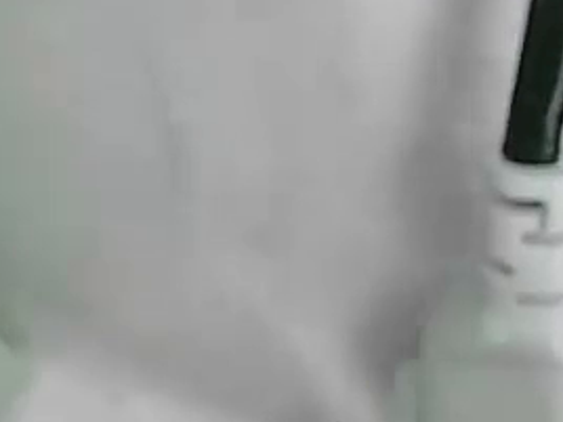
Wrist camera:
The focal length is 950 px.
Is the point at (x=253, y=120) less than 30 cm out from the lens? Yes
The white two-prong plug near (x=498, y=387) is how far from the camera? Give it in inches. 4.2
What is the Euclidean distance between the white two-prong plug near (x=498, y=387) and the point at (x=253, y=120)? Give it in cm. 4.2
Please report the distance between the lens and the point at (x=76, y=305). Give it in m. 0.128
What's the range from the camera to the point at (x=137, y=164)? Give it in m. 0.116
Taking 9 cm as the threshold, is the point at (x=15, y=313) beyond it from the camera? Yes
